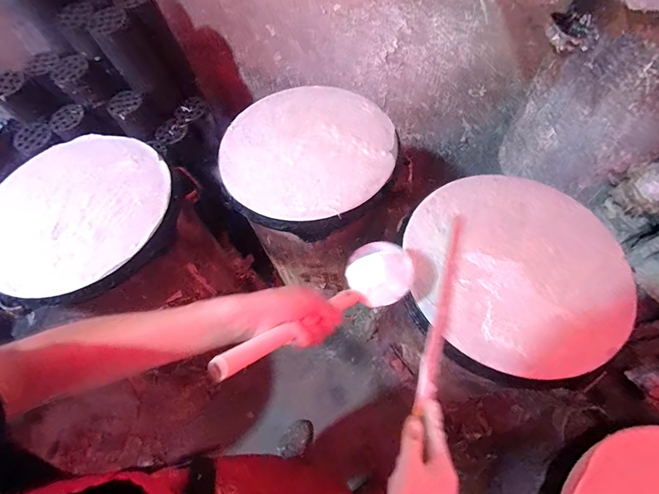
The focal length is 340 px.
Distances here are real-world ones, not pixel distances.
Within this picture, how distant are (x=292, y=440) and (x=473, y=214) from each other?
3.077 ft

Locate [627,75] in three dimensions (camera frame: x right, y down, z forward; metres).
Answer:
(0.583, -0.337, 0.668)

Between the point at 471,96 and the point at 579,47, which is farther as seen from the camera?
the point at 471,96

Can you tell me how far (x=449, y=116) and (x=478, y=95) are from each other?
0.12 metres

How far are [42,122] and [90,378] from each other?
3.057ft

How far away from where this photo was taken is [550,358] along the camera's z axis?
0.50 m

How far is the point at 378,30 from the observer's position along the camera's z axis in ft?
3.35

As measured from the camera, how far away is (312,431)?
1.20 metres

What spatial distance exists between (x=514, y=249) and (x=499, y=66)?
753 millimetres

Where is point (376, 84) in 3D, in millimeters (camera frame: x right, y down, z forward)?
(160, -553, 1160)

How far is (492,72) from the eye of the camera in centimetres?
106.9

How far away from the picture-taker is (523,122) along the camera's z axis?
0.91 metres

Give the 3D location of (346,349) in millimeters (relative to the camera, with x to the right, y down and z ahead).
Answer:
(66, 389, 1293)

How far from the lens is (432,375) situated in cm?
48.0

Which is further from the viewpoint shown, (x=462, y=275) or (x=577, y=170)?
(x=577, y=170)

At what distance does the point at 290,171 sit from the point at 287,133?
0.10 meters

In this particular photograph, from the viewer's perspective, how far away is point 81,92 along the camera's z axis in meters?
0.92

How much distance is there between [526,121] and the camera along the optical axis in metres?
0.90

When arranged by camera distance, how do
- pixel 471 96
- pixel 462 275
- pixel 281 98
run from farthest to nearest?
pixel 471 96 → pixel 281 98 → pixel 462 275

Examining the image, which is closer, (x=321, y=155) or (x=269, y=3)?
(x=321, y=155)

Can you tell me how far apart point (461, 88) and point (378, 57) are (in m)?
0.30

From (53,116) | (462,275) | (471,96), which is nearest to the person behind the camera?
(462,275)

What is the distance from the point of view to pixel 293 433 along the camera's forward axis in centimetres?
113.3
